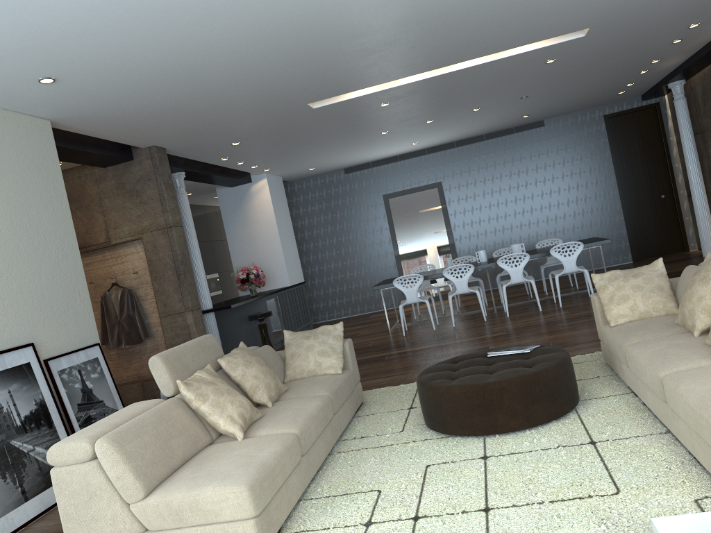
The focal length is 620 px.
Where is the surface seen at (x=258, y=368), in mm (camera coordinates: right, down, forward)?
(-673, 707, 4277)

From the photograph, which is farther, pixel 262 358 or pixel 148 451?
pixel 262 358

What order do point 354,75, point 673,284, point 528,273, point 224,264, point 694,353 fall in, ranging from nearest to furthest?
point 694,353, point 673,284, point 354,75, point 528,273, point 224,264

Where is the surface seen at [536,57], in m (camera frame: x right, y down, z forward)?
(2.03, -2.34, 6.91)

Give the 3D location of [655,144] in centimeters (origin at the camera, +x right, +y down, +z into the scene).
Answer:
(557, -228, 1144)

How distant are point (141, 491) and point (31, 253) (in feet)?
9.16

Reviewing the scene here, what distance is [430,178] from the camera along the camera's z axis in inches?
480

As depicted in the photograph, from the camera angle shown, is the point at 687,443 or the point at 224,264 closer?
the point at 687,443

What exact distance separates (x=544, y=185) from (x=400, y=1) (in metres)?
8.06

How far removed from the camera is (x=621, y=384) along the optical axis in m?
4.25

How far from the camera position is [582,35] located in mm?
6436

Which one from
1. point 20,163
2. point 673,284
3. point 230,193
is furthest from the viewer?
point 230,193

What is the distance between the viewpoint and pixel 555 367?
12.5 ft

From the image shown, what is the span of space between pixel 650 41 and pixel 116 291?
7029mm

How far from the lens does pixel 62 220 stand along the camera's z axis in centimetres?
531

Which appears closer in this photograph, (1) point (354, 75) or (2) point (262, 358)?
(2) point (262, 358)

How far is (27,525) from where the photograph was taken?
402cm

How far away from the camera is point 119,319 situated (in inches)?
291

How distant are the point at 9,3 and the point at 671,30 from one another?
21.9ft

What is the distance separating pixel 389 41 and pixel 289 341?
269 cm

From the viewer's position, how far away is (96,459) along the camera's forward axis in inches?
116

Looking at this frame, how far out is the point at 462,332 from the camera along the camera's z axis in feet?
25.7

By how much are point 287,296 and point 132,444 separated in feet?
25.9
